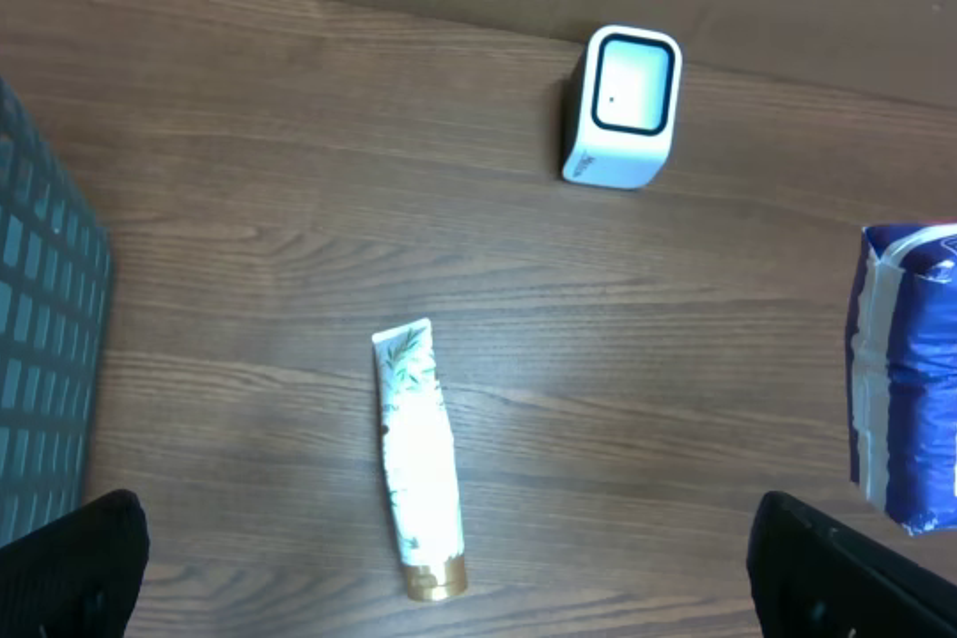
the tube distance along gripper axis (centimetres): 29
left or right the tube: left
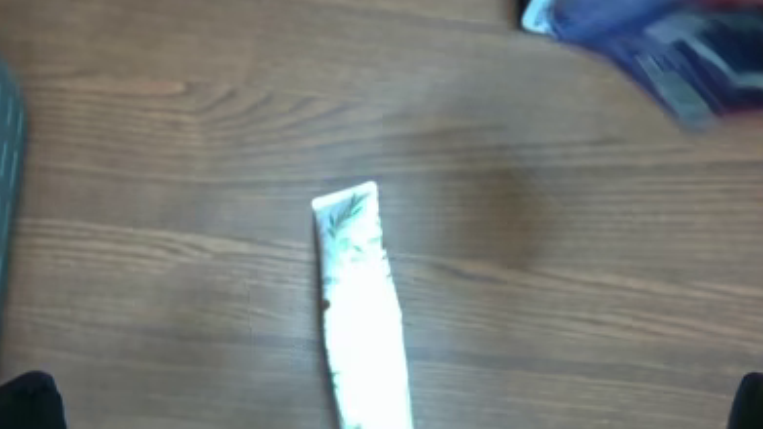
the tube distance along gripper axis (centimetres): 28
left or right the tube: left
